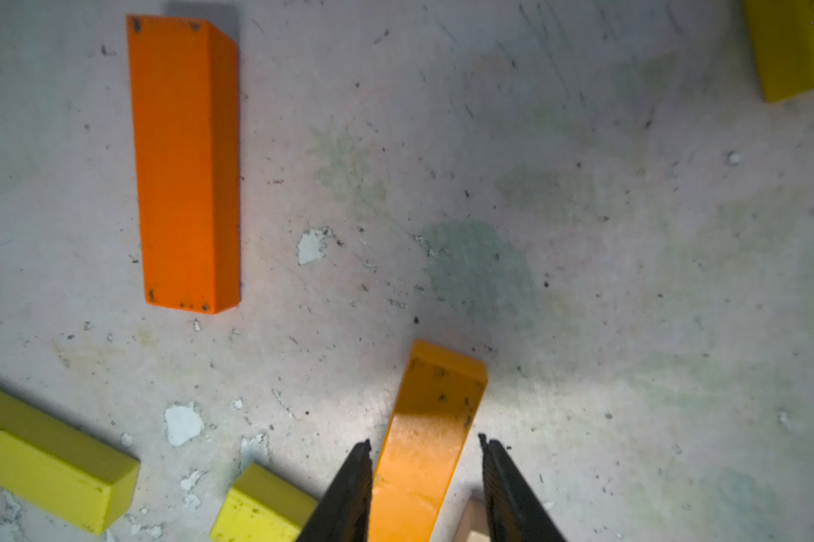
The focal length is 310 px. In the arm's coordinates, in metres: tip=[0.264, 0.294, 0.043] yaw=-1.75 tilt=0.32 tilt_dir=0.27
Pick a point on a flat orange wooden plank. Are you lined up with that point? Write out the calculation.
Flat orange wooden plank: pixel (429, 411)
Spot straight below the gripper: (426, 423)
Error right in the picture: about 0.000 m
Error up in the picture: about 0.004 m
Picture right, in the arm's axes = (cos(yaw), sin(yaw)) = (cos(-1.75), sin(-1.75)) = (-0.178, -0.984)
Picture up, in the arm's axes = (-sin(yaw), cos(yaw)) = (0.984, -0.178)
Move = error right * picture right + error up * picture up = 0.000 * (-0.178, -0.984) + 0.004 * (0.984, -0.178) = (0.004, -0.001) m
Goal = tip + move = (0.264, 0.294) + (0.004, -0.001) = (0.268, 0.293) m
Length of the move = sqrt(0.004^2 + (-0.001)^2) = 0.004 m
Lined up (within 0.02 m)? 0.004 < 0.02, so yes
